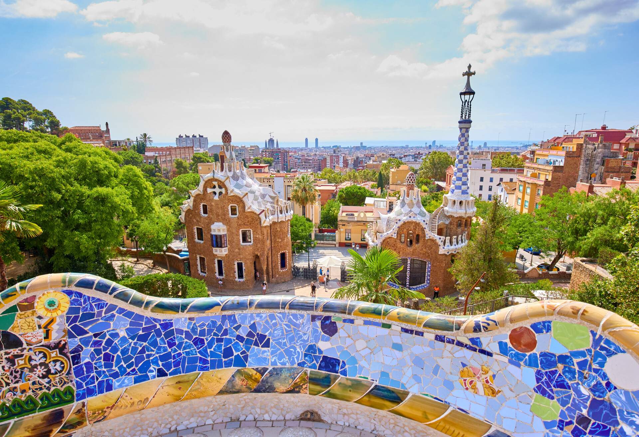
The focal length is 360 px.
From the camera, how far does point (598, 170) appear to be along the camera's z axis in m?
37.1

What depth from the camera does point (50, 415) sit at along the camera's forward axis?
17.8ft

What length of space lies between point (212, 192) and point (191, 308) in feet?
46.0

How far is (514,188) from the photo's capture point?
47.7 m

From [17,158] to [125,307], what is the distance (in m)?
13.6

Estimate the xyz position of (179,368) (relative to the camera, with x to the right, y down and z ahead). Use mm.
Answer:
(-2252, 2407, 5848)

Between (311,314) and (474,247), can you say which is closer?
(311,314)

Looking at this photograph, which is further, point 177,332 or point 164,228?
point 164,228

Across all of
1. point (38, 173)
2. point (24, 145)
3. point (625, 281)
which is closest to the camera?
point (625, 281)

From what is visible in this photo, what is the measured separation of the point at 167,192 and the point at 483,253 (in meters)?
35.5

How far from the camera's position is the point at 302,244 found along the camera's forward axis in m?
26.7

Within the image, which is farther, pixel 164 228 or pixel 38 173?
pixel 164 228

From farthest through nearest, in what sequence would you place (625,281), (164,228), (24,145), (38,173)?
1. (164,228)
2. (24,145)
3. (38,173)
4. (625,281)

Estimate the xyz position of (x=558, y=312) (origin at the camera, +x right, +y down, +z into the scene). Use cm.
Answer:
(313, 124, 476)

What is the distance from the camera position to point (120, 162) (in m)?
24.2

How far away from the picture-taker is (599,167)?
121 ft

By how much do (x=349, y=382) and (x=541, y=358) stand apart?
2737 millimetres

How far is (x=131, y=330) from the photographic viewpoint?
5.85 meters

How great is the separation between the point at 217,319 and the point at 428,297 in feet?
49.5

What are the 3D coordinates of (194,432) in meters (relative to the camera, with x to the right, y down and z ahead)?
(-1.90, 3.24, 5.51)

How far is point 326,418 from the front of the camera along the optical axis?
5.68 meters

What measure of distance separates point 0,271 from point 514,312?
14.1 meters

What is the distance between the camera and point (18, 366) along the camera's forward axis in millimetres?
5426
